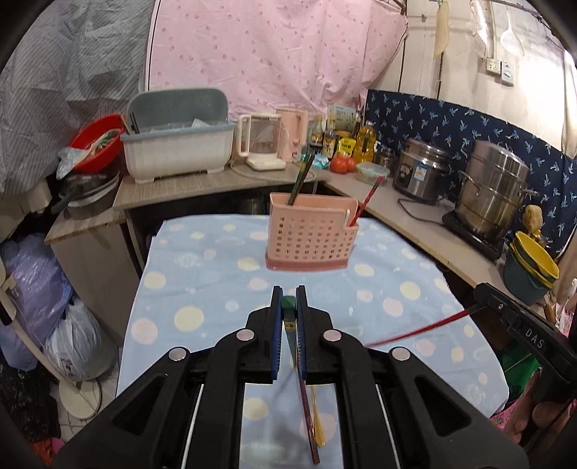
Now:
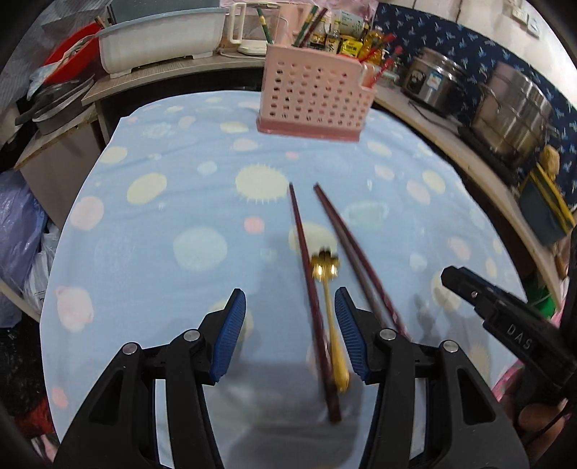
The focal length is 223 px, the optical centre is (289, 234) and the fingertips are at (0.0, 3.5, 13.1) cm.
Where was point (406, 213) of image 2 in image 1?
[378, 330]
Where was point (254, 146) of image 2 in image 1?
[264, 285]
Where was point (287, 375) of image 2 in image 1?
[287, 436]
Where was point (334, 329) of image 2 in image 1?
[316, 413]
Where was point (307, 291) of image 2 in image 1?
[300, 392]
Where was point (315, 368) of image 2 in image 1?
[304, 433]
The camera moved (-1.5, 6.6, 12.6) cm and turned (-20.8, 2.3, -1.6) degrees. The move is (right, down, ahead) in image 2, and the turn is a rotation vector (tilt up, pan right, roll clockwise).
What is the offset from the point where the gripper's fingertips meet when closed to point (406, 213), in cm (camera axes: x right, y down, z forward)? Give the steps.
Match in image 1: (378, 330)
Lens distortion: large, but it has little effect on this depth
With the camera's turn undone = (378, 330) rotated by (20.8, -2.3, 1.6) degrees = (360, 245)
Parallax in x = 360 − 406 = -46 px
Pixels from centre = 360 − 289 = 71 px
Depth = (focal length × move right − pixels from centre × move ahead) ÷ parallax = (223 × (-1.5) − 71 × 12.6) ÷ (-46) = (-334.5 − 894.6) ÷ (-46) = -1229.1 ÷ (-46) = 26.7 cm
Right of the camera ≈ 15.7 cm
Down from the camera ≈ -2.7 cm
From the fingertips = (right, down, depth) − fingertips = (15.7, -2.7, 26.7) − (0.0, 3.5, 13.1) = (15.7, -6.2, 13.6) cm
Is that point where the fingertips would close? no
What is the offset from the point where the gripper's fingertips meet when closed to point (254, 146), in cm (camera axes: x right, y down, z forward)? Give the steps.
Match in image 1: (264, 285)
Lens distortion: too large to triangulate
Depth by eye ≈ 29.7 cm
Right of the camera ≈ -5.0 cm
Down from the camera ≈ -12.5 cm
From the fingertips = (right, down, depth) − fingertips = (-5.0, -12.5, 29.7) − (0.0, 3.5, 13.1) = (-5.0, -16.0, 16.6) cm
Is that point where the fingertips would close? no
